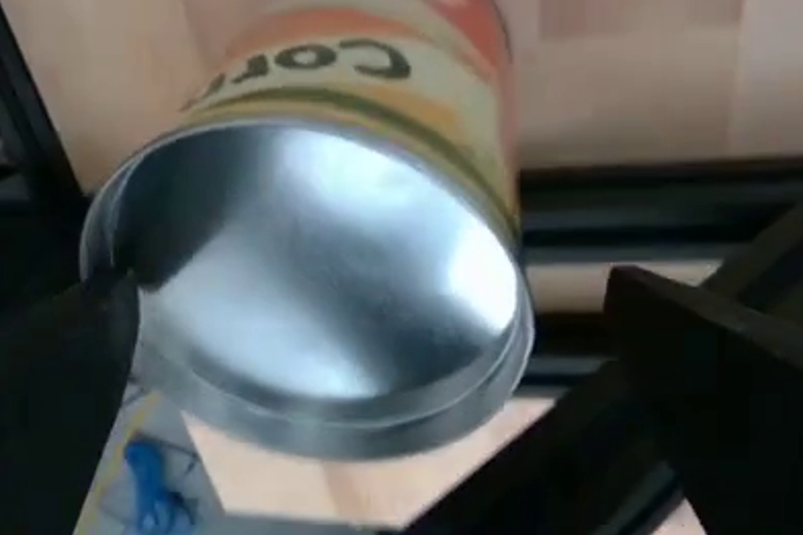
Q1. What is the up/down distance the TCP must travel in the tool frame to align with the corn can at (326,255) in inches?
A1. 0.2 up

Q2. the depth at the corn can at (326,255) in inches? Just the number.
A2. 4.4

